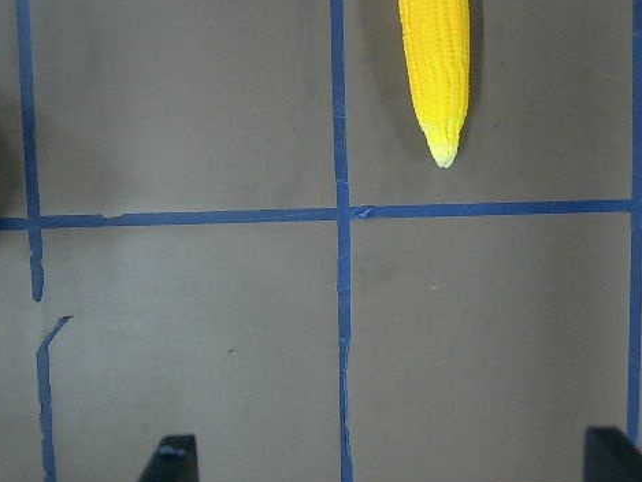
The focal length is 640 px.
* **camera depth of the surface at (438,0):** 0.440 m
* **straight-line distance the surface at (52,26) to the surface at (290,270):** 0.262 m
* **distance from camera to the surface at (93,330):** 0.518 m
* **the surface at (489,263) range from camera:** 0.508 m
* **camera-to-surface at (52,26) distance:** 0.485 m
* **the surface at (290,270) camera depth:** 0.510 m
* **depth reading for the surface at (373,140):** 0.495 m
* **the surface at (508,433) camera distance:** 0.527 m
